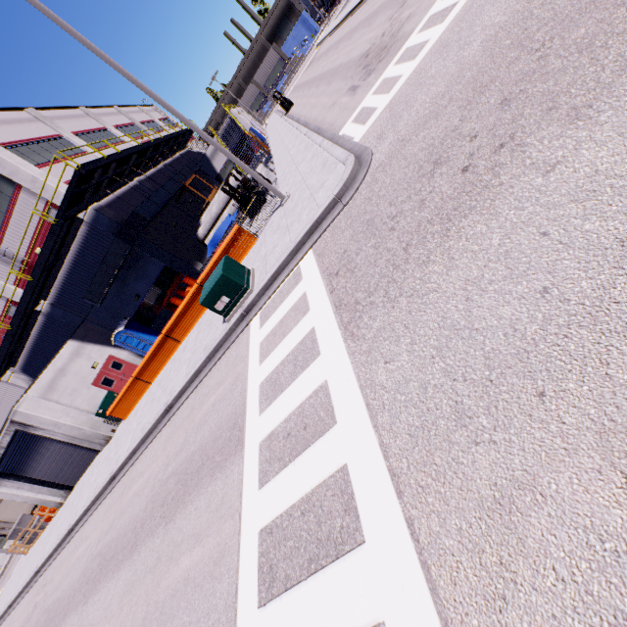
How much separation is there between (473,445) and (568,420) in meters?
0.74

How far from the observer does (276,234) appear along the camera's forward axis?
10812mm

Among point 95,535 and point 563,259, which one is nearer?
point 563,259

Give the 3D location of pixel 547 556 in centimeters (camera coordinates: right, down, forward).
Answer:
(153, 159, 205)

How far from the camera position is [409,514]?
2.89 metres

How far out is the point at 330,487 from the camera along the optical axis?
3787 mm

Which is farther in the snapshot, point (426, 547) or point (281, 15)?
point (281, 15)

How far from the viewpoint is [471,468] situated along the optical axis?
266 centimetres

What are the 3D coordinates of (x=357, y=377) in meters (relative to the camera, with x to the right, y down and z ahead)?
(0.61, 0.89, 4.37)

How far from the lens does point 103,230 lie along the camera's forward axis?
19.6 m

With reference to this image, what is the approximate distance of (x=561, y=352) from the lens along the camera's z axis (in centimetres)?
255

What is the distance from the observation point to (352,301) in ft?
17.8

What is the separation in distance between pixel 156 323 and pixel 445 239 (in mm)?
23877

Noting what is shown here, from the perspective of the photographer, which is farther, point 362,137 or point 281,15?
point 281,15

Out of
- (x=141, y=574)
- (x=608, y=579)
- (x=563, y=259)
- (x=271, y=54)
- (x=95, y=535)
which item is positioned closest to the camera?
(x=608, y=579)

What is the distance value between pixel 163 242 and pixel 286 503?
2076 centimetres

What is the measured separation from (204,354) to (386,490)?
866 centimetres

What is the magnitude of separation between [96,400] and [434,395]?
21934 mm

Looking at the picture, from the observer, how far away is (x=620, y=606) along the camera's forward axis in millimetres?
1731

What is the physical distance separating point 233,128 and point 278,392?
40.8 metres

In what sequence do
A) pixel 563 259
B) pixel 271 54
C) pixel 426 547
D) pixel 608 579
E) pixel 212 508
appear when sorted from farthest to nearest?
pixel 271 54
pixel 212 508
pixel 563 259
pixel 426 547
pixel 608 579

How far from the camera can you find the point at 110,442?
18.0 m

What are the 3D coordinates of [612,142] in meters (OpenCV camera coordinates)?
(2.94, -1.68, 3.08)
